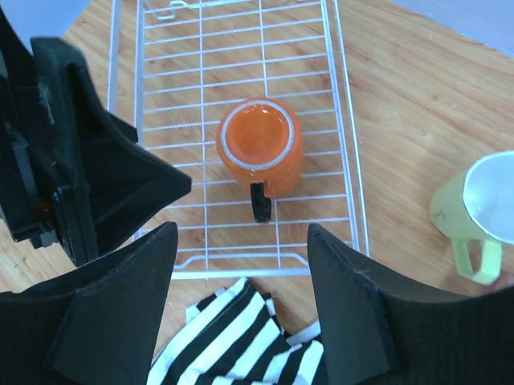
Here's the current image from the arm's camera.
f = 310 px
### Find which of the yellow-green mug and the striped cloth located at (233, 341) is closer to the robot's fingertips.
striped cloth

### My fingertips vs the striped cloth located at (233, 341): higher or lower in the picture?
higher

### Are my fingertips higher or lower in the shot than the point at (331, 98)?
lower

